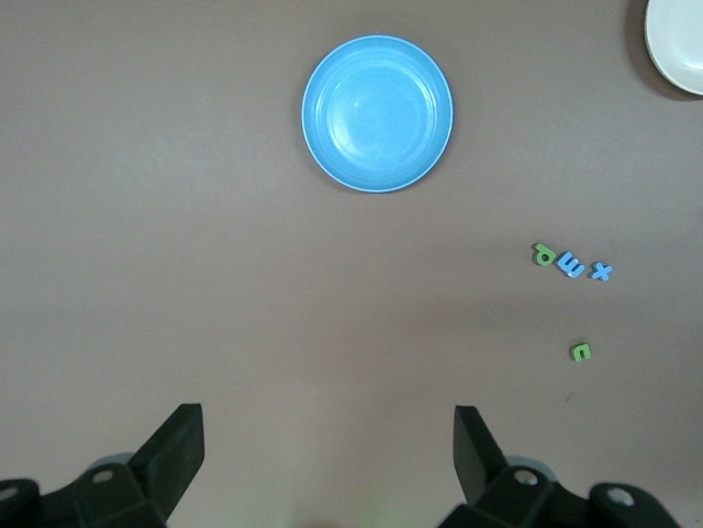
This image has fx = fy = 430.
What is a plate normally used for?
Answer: It is normally used for holding or serving food.
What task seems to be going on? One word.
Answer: Sorting
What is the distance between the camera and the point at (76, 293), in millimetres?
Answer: 630 mm
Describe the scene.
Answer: A blue plate and part of a white plate rest on a plain greyish-beige surface. Four small green and blue letter-shaped pieces lie to the right. Two black gripper fingers reach in from the bottom edge.
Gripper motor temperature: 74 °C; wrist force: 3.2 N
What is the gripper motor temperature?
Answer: The gripper motor temperature is 74 °C.
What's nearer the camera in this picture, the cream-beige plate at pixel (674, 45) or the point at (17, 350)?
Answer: The cream-beige plate at pixel (674, 45)
